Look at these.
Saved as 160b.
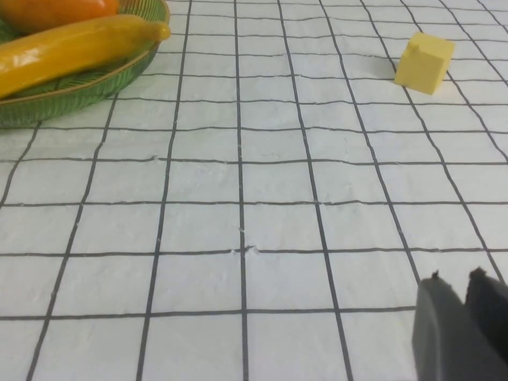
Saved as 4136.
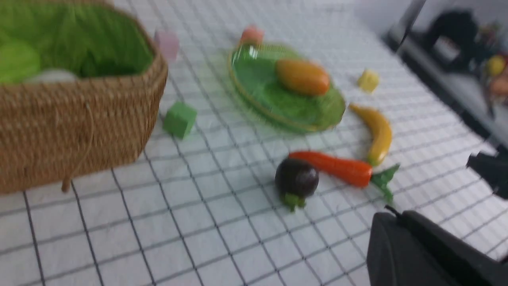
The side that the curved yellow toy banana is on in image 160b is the left.
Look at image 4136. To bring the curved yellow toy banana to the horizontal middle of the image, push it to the left.
